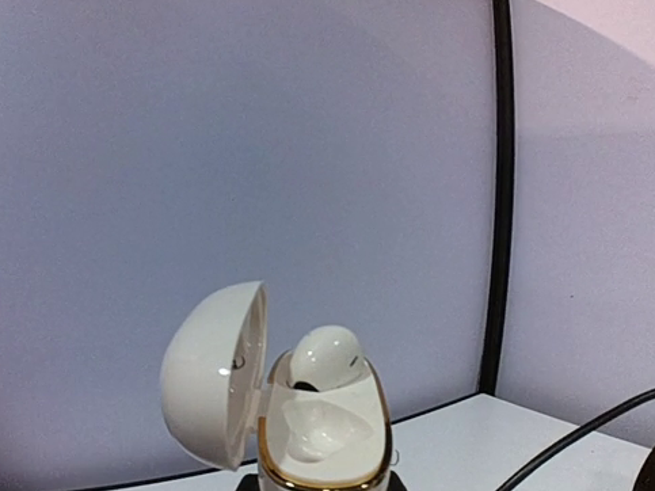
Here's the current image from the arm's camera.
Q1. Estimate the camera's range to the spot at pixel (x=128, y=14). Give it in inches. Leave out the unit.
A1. 19.6

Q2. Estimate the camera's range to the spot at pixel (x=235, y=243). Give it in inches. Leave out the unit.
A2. 24.4

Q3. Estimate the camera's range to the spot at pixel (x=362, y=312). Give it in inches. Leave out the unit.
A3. 29.9

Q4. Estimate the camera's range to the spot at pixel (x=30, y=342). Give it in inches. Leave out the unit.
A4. 18.7

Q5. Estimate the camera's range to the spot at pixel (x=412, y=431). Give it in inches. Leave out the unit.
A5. 29.5

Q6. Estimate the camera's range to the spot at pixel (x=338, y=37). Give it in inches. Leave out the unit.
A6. 26.7

